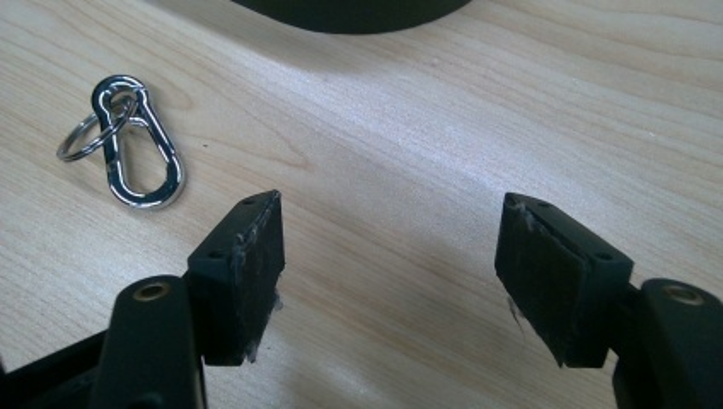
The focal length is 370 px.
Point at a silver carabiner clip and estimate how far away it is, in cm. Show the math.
Location: (118, 86)
Endpoints: (101, 82), (160, 205)
Apparent size = √((160 - 101)² + (205 - 82)²) = 136 px
Actual size ≈ 4.7 cm
Distance = focal length × actual size / apparent size = 370 × 4.7 / 136 = 12.8 cm
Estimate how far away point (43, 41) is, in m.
0.14
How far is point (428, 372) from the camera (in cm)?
11.6
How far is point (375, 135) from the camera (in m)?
0.13
